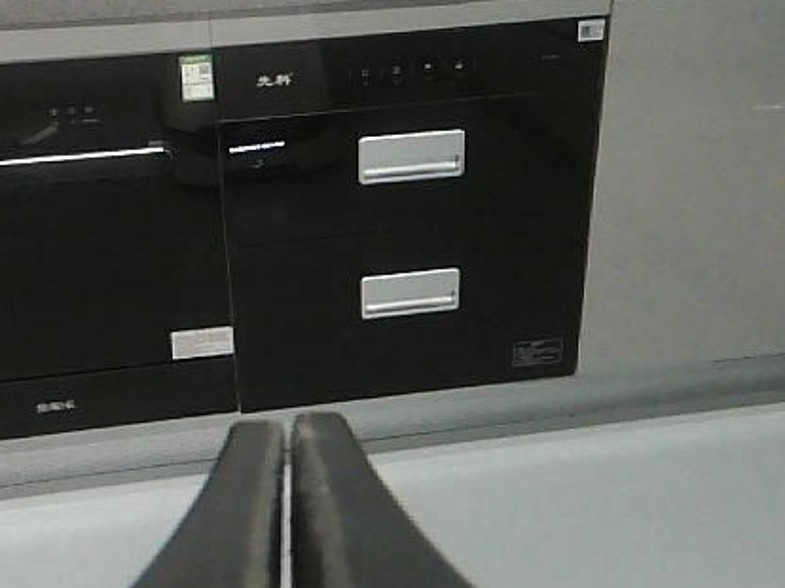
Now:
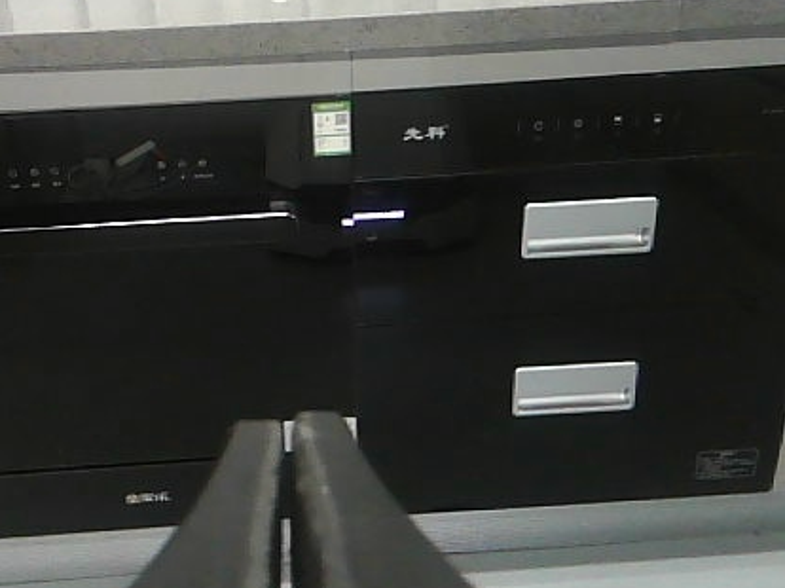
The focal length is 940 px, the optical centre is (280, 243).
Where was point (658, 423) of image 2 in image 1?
[480, 320]
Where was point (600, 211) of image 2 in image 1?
[420, 143]
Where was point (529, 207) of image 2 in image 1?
[363, 141]
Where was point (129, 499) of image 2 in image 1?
[40, 408]
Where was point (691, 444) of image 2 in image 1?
[508, 338]
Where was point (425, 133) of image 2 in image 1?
[274, 80]
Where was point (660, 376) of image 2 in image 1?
[478, 280]
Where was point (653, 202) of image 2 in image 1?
[460, 134]
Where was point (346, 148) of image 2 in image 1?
[209, 94]
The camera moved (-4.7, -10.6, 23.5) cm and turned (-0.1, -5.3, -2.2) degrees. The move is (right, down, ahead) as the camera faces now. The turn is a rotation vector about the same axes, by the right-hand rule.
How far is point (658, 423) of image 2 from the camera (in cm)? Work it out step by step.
In image 1: (480, 320)
Lens distortion: small
With the camera's turn undone = (480, 320) rotated by (0.1, 5.3, 2.2) degrees = (570, 330)
Disparity in y = 330 − 423 = -93 px
Pixels from centre = 330 − 243 = 87 px
Depth = (focal length × move down − pixels from centre × move ahead) ÷ disparity = (940 × (-10.6) − 87 × 23.5) ÷ (-93) = (-9964 − 2044.5) ÷ (-93) = -12008.5 ÷ (-93) = 129.1 cm
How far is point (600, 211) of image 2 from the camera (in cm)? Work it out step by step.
In image 1: (420, 143)
Lens distortion: small
With the camera's turn undone = (420, 143) rotated by (0.1, 5.3, 2.2) degrees = (514, 147)
Disparity in x = 514 − 600 = -86 px
Pixels from centre = 514 − 280 = 234 px
Depth = (focal length × move right − pixels from centre × move ahead) ÷ disparity = (940 × (-4.7) − 234 × 23.5) ÷ (-86) = (-4418 − 5499) ÷ (-86) = -9917 ÷ (-86) = 115.3 cm
